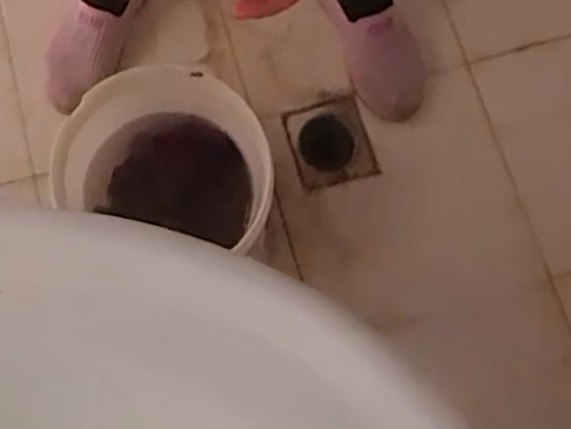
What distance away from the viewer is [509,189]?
3.378ft

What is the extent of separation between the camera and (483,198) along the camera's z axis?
3.372 ft

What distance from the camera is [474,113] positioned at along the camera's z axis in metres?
1.024

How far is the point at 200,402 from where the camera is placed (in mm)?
176

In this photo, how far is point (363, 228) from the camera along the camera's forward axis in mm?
991

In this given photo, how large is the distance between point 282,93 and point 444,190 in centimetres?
25.3

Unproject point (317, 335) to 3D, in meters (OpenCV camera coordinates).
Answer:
(0.007, 0.027, 0.169)

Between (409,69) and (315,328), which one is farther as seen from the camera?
(409,69)

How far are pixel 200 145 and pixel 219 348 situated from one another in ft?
2.329

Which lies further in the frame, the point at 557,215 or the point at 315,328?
the point at 557,215

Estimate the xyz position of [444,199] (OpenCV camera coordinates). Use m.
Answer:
(0.211, -0.022, 1.019)

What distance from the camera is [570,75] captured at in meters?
1.068

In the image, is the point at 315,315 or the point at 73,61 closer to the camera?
the point at 315,315

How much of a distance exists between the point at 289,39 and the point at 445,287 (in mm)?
393

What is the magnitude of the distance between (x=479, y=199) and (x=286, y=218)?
0.266 metres

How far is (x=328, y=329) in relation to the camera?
16.8 cm

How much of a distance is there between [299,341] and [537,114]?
0.969 m

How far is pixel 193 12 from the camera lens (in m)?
1.021

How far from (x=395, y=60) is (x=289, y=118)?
0.155m

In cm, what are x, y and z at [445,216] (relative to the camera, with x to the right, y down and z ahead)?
(21.2, 0.2, 102.0)

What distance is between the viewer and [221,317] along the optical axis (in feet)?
0.565
